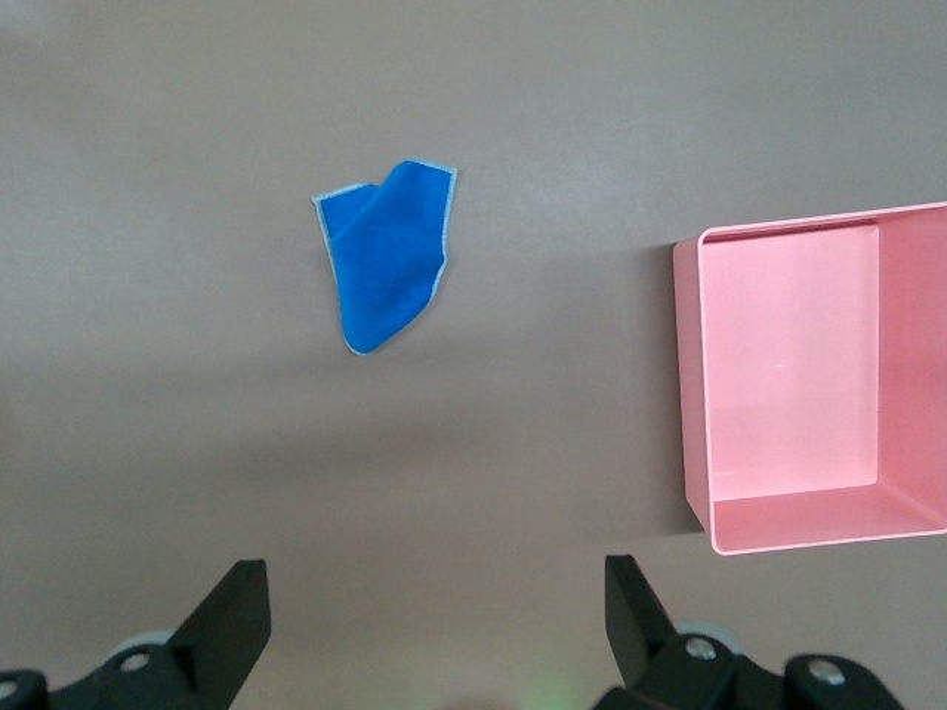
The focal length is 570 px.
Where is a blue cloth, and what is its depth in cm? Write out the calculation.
Pixel: (382, 230)
Edges: (333, 269), (445, 244)
Size in the image = √((445 - 333)² + (269 - 244)²) = 115 px
True size ≈ 12.5 cm
Distance from the camera = focal length × true size / size in the image = 570 × 12.5 / 115 = 62.0 cm
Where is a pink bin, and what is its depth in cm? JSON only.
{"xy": [814, 318], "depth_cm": 63.1}
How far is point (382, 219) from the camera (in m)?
0.613
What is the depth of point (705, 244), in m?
0.619
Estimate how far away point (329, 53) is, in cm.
59.1
